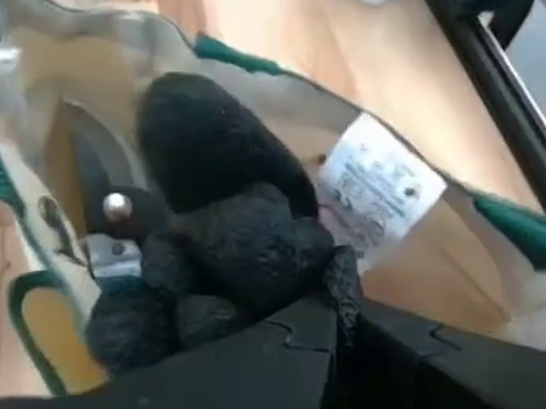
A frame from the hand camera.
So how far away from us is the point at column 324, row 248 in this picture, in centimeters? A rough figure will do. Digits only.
12
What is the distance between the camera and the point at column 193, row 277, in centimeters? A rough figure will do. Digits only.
13
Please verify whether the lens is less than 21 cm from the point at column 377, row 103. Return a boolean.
False
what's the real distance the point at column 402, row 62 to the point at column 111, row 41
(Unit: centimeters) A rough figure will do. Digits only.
27
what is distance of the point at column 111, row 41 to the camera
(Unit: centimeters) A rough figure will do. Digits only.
18
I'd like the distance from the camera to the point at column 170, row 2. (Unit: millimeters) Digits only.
393
